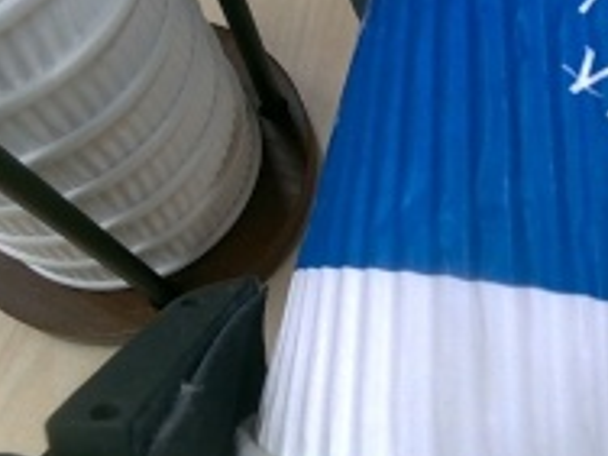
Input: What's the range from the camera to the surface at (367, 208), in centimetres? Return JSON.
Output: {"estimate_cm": 8.4}
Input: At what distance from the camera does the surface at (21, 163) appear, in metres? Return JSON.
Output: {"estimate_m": 0.140}
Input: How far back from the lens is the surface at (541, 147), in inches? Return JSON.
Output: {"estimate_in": 3.0}
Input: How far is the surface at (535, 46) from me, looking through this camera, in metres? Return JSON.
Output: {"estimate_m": 0.078}
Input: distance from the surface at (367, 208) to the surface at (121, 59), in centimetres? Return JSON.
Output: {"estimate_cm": 8.1}
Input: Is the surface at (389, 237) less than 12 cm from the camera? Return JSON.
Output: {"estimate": true}
